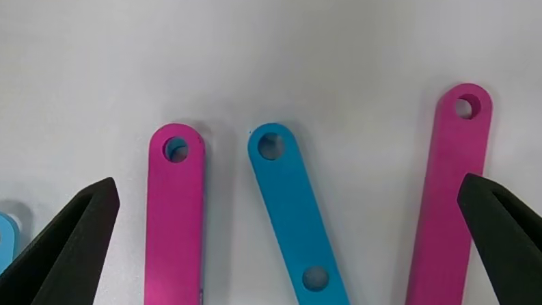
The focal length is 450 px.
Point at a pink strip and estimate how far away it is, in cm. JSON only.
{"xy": [458, 143], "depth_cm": 15.7}
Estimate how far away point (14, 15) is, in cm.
16.9
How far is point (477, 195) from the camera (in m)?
0.114
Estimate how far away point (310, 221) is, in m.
0.160
